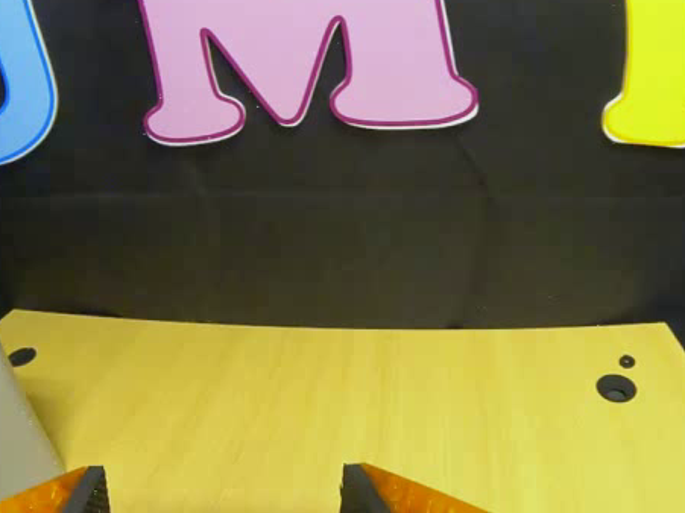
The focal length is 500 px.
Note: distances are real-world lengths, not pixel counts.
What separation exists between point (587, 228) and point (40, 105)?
2.203ft

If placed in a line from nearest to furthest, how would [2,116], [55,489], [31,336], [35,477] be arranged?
[55,489], [35,477], [2,116], [31,336]

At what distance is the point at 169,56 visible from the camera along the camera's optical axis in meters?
0.45

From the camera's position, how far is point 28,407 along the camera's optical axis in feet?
1.18

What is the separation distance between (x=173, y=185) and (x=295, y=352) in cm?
28.5

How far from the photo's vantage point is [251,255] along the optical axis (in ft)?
1.95

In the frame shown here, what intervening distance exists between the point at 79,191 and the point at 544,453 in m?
0.65

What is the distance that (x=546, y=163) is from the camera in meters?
0.50

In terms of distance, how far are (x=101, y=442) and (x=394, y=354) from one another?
0.38 meters

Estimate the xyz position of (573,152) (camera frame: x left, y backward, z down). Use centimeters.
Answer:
(-26.4, -48.7, -12.6)

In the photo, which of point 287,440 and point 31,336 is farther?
point 31,336

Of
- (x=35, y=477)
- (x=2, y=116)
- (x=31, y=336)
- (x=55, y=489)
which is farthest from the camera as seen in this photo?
(x=31, y=336)

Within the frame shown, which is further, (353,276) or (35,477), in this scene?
(353,276)

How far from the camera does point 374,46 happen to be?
1.432 ft

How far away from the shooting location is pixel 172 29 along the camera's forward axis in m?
0.43

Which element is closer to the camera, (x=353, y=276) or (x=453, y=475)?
(x=453, y=475)

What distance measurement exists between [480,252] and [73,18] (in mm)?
554

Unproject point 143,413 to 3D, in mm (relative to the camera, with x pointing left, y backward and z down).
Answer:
(232, -525, 219)

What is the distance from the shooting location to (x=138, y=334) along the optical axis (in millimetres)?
666

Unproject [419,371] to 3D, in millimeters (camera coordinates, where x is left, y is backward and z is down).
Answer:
(-100, -578, 155)

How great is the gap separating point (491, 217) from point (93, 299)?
573 mm

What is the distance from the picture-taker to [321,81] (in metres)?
0.46

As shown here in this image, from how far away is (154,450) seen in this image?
47.4 cm
